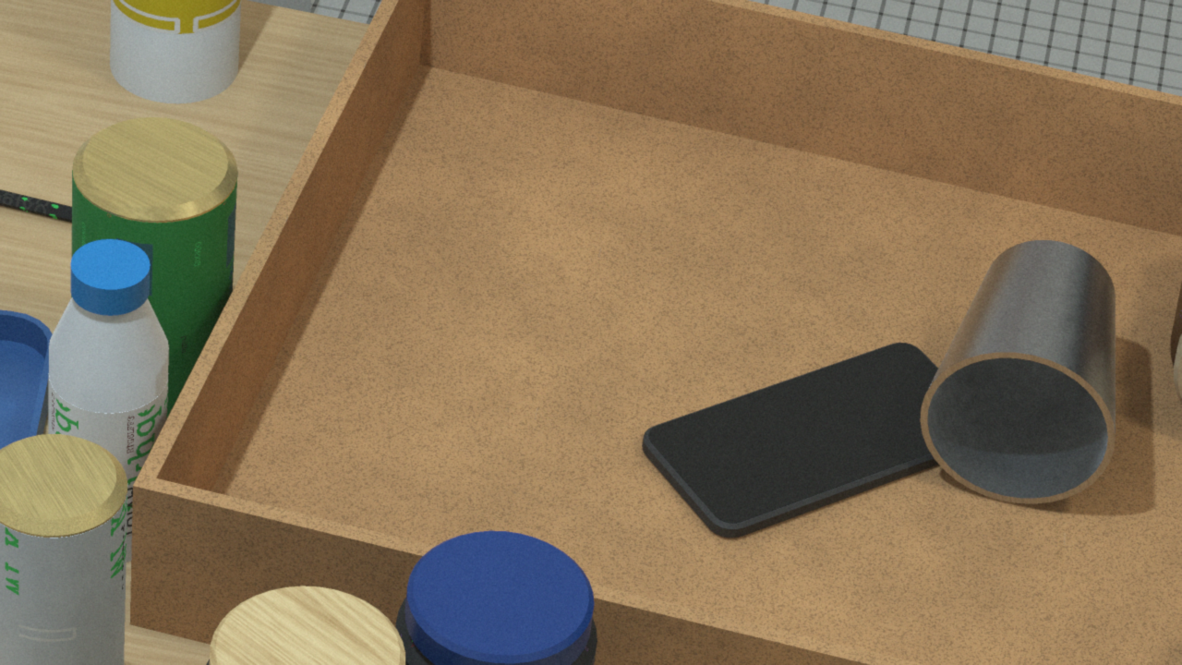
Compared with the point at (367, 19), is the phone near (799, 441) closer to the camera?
yes
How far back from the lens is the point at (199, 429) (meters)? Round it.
1.5 m
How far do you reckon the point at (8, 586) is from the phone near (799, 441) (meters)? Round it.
0.4 m
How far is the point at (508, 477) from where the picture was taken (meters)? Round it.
1.5 m
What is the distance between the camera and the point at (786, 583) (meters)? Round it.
1.5 m
